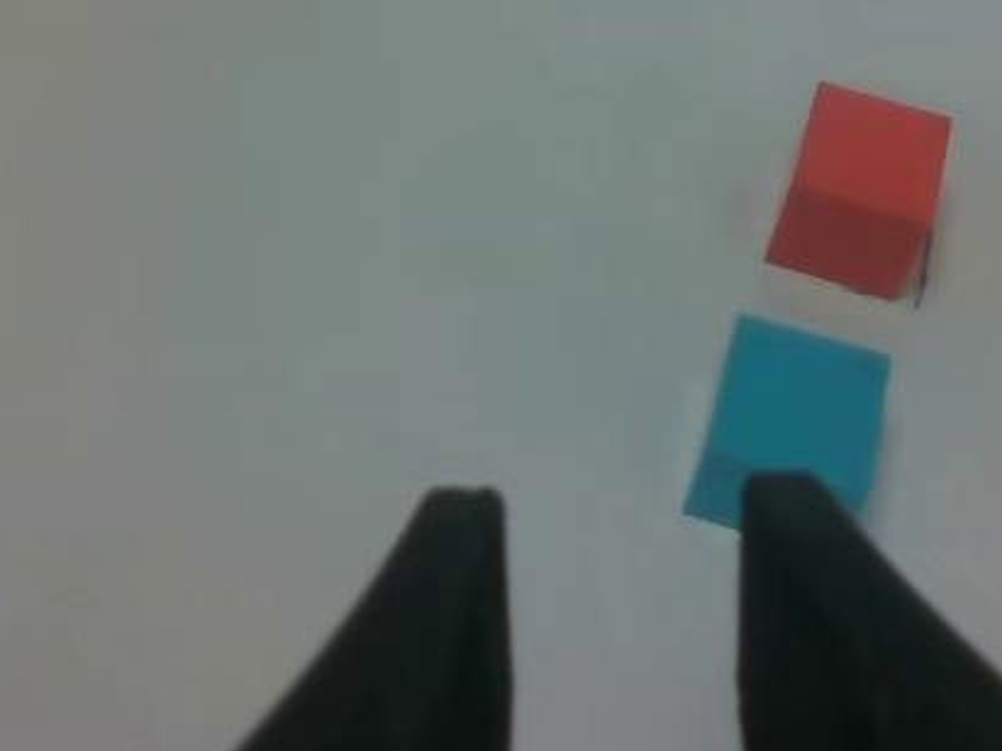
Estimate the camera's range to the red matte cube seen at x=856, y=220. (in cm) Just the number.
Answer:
41.0
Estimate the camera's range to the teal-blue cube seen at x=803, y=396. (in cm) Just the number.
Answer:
36.6
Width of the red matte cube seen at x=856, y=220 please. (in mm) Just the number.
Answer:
39
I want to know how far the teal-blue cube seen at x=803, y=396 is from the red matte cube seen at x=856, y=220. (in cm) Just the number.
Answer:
6.5
